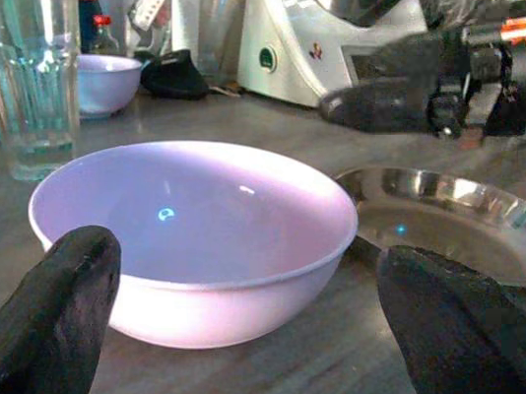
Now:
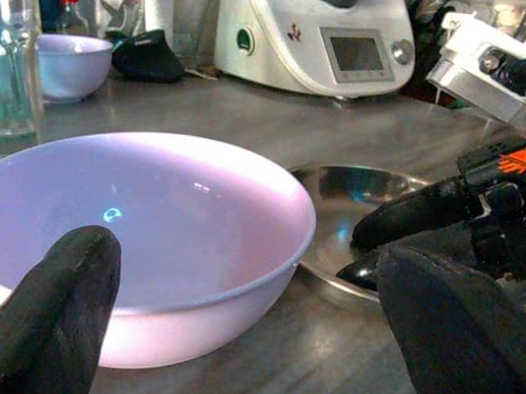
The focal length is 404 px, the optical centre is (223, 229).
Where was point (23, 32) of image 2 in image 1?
[64, 53]
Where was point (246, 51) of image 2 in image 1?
[268, 69]
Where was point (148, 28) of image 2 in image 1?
[174, 48]
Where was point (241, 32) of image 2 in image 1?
[264, 50]
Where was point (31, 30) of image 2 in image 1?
[71, 50]
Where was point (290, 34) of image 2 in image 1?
[311, 53]
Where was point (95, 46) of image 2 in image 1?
[124, 65]
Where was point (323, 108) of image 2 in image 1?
[343, 124]
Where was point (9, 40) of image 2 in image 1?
[51, 60]
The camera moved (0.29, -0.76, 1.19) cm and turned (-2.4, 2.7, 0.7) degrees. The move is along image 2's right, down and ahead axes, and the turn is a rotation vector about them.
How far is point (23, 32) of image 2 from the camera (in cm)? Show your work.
In image 1: (64, 53)
Lens distortion: small
With the camera's turn undone = (64, 53) rotated by (2.4, -2.7, -0.7) degrees = (36, 31)
Shift in x = 36 - 23 = 13 px
Pixels from centre = 36 - 223 = -187 px
Depth = (focal length × move right - pixels from centre × move ahead) / shift = (404 × 0.29 - (-187) × 1.19) / 13 = (117.16 - (-222.53)) / 13 = 339.69 / 13 = 26.1 cm
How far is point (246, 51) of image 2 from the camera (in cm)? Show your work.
In image 1: (268, 69)
Lens distortion: small
With the camera's turn undone = (268, 69) rotated by (2.4, -2.7, -0.7) degrees = (247, 49)
Shift in y = 49 - 51 = -2 px, too small to triangulate
Depth by eye ≈ 59.3 cm
